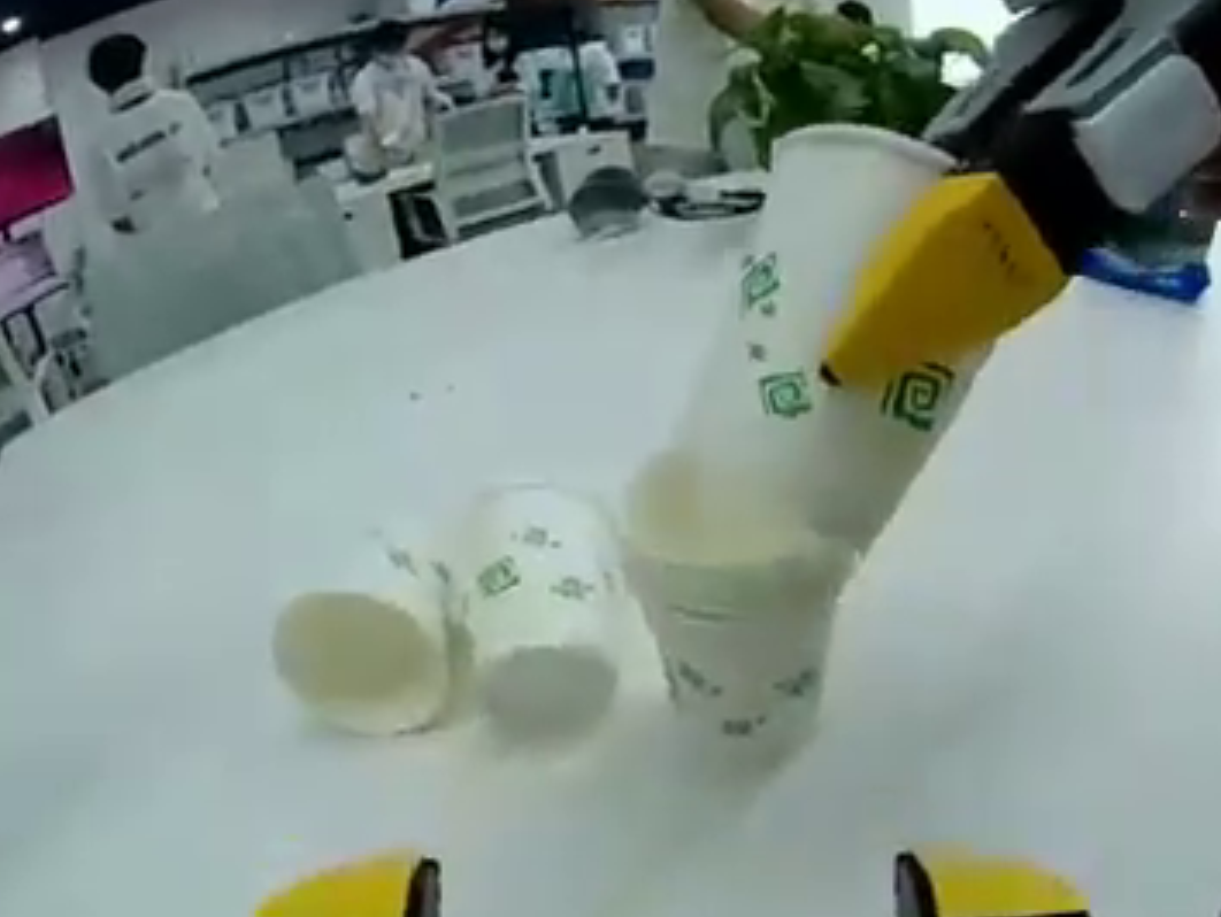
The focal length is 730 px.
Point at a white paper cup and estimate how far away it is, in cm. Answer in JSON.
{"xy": [539, 567], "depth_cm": 27.6}
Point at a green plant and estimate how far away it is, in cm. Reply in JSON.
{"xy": [822, 67], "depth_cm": 67.6}
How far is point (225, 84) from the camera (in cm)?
332.6
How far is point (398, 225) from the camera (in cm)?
278.9
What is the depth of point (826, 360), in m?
0.138
